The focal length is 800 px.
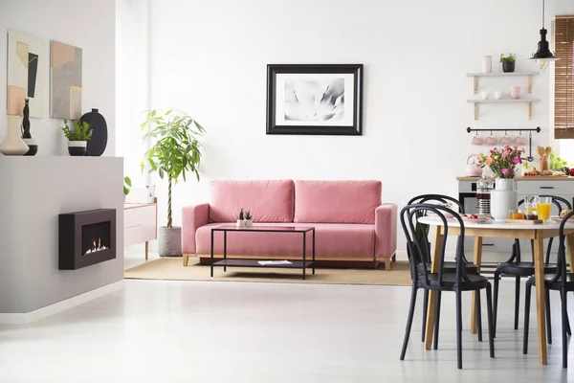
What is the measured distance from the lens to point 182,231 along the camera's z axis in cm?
800

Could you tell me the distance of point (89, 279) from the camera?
6.07 metres

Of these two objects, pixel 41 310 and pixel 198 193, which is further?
pixel 198 193

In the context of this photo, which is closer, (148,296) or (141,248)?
(148,296)

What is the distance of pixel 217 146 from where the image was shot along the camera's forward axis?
9086 millimetres

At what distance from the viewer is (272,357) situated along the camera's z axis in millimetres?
4238

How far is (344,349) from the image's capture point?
4.42 meters

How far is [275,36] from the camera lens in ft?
29.3

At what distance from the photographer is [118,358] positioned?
4203mm

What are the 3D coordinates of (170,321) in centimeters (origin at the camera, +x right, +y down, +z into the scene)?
(-76, 85, 520)

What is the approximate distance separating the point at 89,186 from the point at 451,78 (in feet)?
14.4

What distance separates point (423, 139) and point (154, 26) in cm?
332

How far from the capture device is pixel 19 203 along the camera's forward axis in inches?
203

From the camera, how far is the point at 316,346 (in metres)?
4.51

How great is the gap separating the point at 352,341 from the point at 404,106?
4579 millimetres

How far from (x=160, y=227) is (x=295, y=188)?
160cm

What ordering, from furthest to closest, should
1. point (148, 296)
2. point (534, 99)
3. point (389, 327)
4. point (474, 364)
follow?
1. point (534, 99)
2. point (148, 296)
3. point (389, 327)
4. point (474, 364)

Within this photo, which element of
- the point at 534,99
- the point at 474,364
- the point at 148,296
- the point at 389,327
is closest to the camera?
the point at 474,364

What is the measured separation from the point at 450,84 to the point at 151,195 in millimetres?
3515

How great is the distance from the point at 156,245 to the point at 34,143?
3985mm

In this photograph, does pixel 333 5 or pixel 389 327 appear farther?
pixel 333 5

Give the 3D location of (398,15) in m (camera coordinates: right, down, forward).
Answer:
(1.22, -1.92, 8.73)

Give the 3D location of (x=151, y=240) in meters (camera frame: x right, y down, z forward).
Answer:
(-1.55, 0.56, 9.12)
